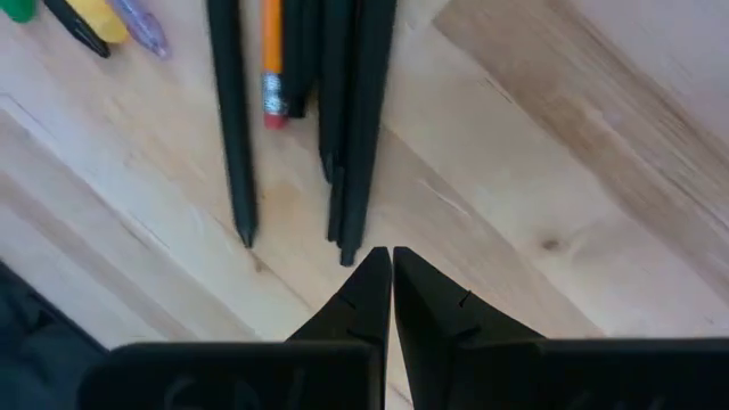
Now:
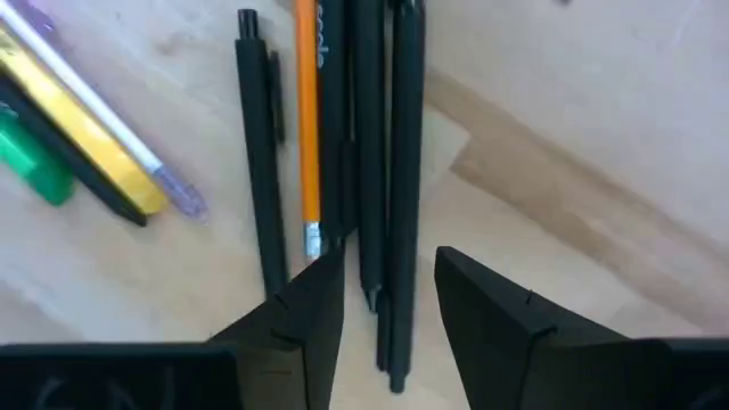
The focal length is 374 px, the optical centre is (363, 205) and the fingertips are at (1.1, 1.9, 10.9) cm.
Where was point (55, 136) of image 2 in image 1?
out of view
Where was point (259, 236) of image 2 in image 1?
[217, 81]
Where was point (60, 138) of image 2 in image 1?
out of view
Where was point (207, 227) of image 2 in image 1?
[168, 63]
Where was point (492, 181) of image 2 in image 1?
[479, 44]
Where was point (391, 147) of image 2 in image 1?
out of view
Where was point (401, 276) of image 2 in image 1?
[358, 149]
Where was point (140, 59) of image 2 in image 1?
out of view
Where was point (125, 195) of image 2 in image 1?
[82, 16]
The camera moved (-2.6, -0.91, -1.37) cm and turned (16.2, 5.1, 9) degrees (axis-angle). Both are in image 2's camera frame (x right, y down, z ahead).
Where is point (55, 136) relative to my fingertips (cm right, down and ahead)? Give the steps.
Match in image 1: out of view, so can't triangulate
Estimated depth ≈ 14.9 cm
Right of the camera ≈ -12.5 cm
Down from the camera ≈ -2.8 cm
From the fingertips = (right, down, depth) - fingertips = (-12.5, -2.8, 14.9) - (1.1, 1.9, 10.9) = (-13.6, -4.7, 4.0) cm
Is that point where the fingertips would close? no
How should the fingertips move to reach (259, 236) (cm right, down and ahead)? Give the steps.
Match in image 1: (217, 81)
Lens distortion: small
With the camera's turn undone = (217, 81) rotated by (-16.2, -5.1, -9) degrees = (175, 214)
Parallax in x = 175 - 259 = -84 px
Pixels from centre = 175 - 363 = -188 px
Depth = (focal length · move right - pixels from centre · move ahead) / parallax = (374 · (-2.6) - (-188) · (-1.37)) / (-84) = (-972.4 - 257.56) / (-84) = -1229.96 / (-84) = 14.6 cm
Right of the camera = (x - centre x) · depth / focal length = (259 - 363) · 14.6 / 374 = -4.1 cm
Down from the camera = (y - centre y) · depth / focal length = (236 - 205) · 14.6 / 374 = 1.2 cm
From the fingertips = (right, down, depth) - fingertips = (-4.1, 1.2, 14.6) - (1.1, 1.9, 10.9) = (-5.2, -0.7, 3.7) cm
Is that point where the fingertips would close? no
